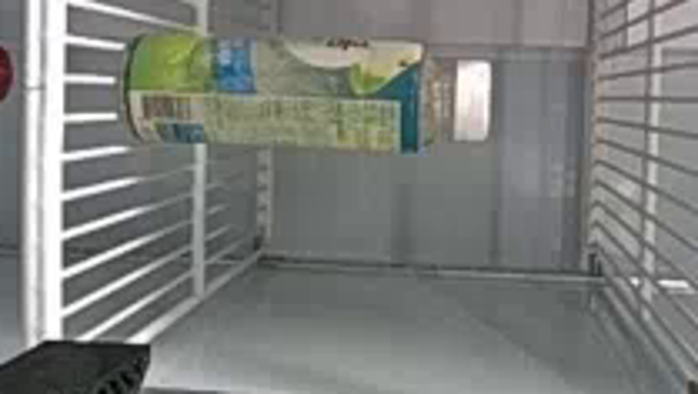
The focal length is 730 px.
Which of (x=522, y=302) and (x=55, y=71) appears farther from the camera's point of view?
(x=522, y=302)

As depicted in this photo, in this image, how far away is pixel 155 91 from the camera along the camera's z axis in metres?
0.356

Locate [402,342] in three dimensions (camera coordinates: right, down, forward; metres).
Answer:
(0.033, 0.085, 0.438)

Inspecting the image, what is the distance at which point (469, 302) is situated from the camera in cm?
52.4

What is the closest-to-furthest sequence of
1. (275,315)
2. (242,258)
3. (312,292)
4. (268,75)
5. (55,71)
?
1. (55,71)
2. (268,75)
3. (275,315)
4. (312,292)
5. (242,258)

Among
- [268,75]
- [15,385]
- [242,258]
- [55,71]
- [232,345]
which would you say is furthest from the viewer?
[242,258]

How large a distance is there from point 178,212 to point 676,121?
441 millimetres

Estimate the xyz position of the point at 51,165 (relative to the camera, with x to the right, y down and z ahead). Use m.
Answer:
(-0.120, -0.014, 0.307)

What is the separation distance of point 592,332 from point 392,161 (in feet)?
0.805

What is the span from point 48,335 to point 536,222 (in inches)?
16.85

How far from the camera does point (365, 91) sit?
339 millimetres

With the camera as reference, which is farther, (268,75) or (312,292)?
(312,292)

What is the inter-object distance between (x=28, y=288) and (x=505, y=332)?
0.274m

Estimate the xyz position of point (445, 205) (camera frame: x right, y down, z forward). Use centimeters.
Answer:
(8.7, 0.7, 64.2)

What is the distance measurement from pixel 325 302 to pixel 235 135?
0.644 ft

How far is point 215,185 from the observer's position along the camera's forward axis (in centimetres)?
64.4

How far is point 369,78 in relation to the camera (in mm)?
339

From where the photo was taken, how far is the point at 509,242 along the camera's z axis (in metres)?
0.637

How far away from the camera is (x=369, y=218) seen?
2.149 ft

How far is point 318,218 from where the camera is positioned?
66.2 centimetres

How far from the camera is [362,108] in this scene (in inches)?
13.42

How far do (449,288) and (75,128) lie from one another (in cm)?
35.6

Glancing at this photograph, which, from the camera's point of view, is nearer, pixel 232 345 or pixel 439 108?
pixel 439 108
